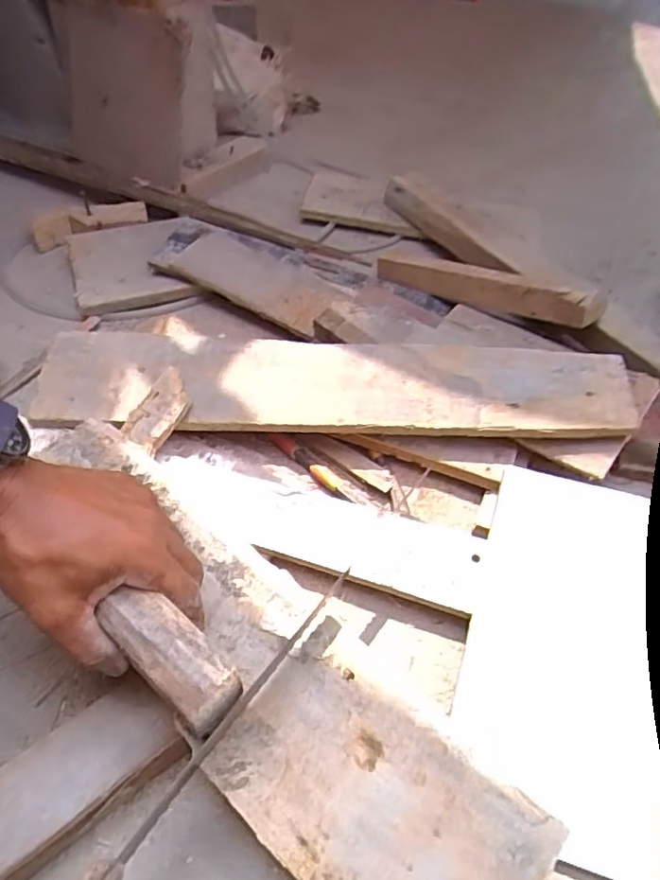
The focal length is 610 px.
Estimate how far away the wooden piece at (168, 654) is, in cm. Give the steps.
Opposite edges: (109, 593), (222, 720)
Actual size ≈ 9.5 cm
Apparent size = √((222 − 109)² + (720 − 593)²) = 170 px
Distance = focal length × actual size ÷ apparent size = 610 × 9.5 ÷ 170 = 34.1 cm
